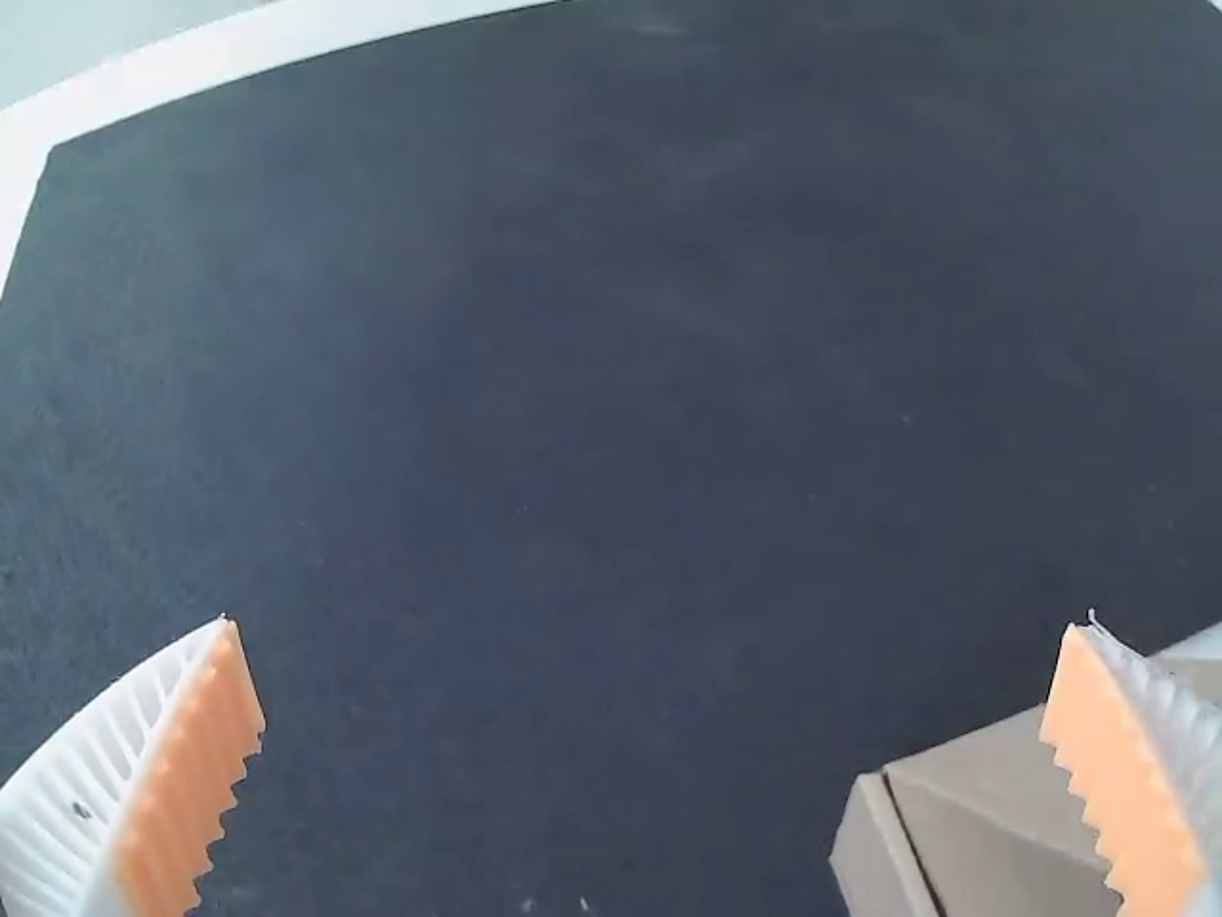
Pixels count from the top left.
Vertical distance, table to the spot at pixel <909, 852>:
87 millimetres
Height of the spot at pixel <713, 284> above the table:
0 millimetres
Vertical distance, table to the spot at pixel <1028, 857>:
89 millimetres
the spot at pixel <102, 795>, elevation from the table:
261 millimetres
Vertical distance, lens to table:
351 millimetres
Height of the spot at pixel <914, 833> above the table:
88 millimetres
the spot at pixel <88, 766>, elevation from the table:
260 millimetres
